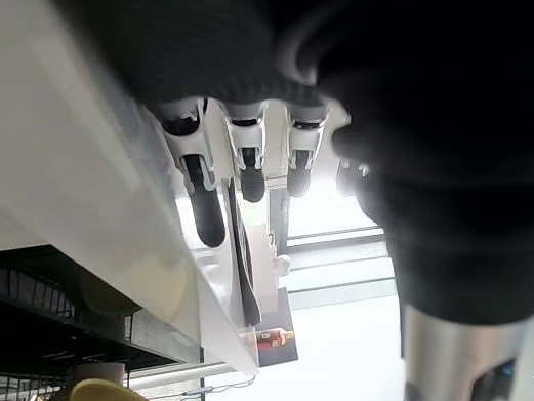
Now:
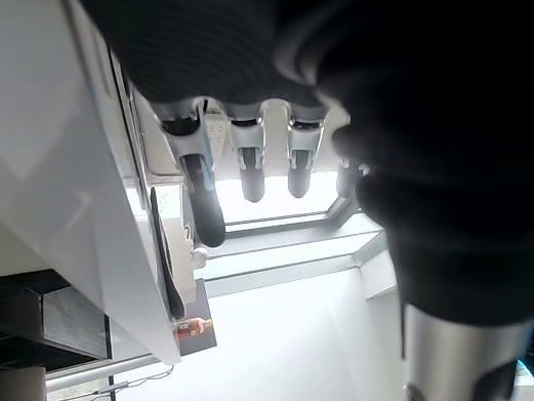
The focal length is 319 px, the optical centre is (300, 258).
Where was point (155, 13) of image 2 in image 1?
on the gripper
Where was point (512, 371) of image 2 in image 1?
on the gripper
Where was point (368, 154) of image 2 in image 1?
on the gripper
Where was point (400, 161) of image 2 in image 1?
on the gripper
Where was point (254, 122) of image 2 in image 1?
on the gripper
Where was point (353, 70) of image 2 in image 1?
on the gripper
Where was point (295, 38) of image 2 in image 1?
on the gripper
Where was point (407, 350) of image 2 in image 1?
on the gripper
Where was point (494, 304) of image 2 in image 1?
on the gripper
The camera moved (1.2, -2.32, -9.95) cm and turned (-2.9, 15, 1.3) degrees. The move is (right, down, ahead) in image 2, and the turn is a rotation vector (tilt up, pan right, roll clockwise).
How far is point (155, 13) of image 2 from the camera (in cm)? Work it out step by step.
Match in image 1: it moves with the camera, so can't triangulate
Depth by eye: about 5.8 cm
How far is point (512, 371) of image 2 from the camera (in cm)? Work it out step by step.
Match in image 1: it moves with the camera, so can't triangulate
Depth by eye: about 7.2 cm
